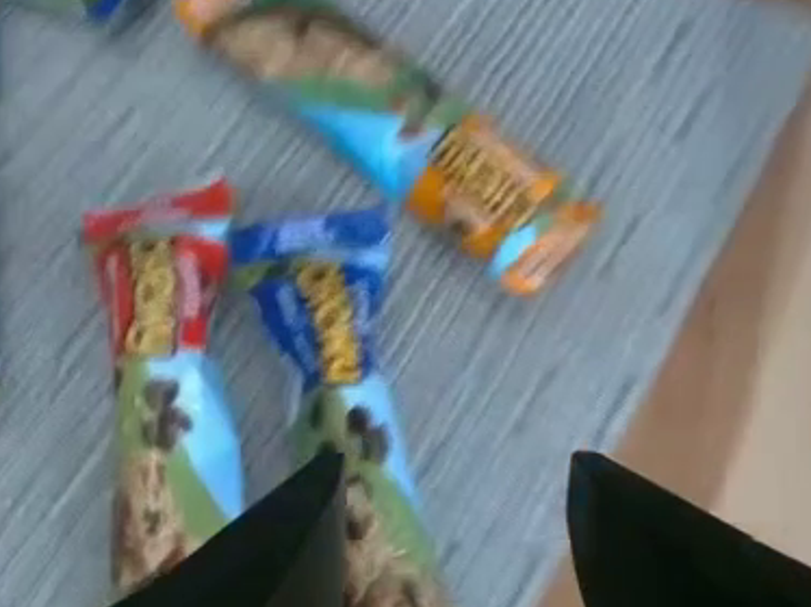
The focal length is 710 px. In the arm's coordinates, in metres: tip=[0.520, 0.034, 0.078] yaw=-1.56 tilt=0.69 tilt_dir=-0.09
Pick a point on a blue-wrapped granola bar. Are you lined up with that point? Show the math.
Blue-wrapped granola bar: pixel (345, 436)
Spot straight below the gripper: (411, 523)
Offset right in the picture ~ -0.016 m
Offset up in the picture ~ 0.019 m
Picture right, in the arm's axes = (cos(yaw), sin(yaw)) = (cos(-1.56), sin(-1.56)) = (0.011, -1.000)
Picture up, in the arm's axes = (-sin(yaw), cos(yaw)) = (1.000, 0.011)
Move = offset right * picture right + offset up * picture up = -0.016 * (0.011, -1.000) + 0.019 * (1.000, 0.011) = (0.019, 0.016) m
New position = tip + move = (0.520, 0.034) + (0.019, 0.016) = (0.539, 0.050) m
Length of the move = sqrt(0.019**2 + 0.016**2) = 0.025 m
Lined up (within 0.02 m)? 0.025 >= 0.02, so no
